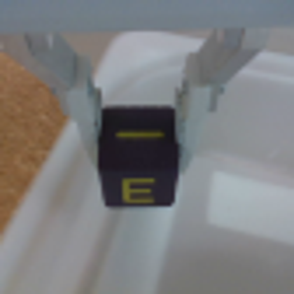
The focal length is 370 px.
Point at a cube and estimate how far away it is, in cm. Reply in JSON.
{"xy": [138, 162], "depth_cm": 17.0}
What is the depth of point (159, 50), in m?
0.257
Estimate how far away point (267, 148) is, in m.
0.309
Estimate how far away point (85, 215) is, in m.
0.240
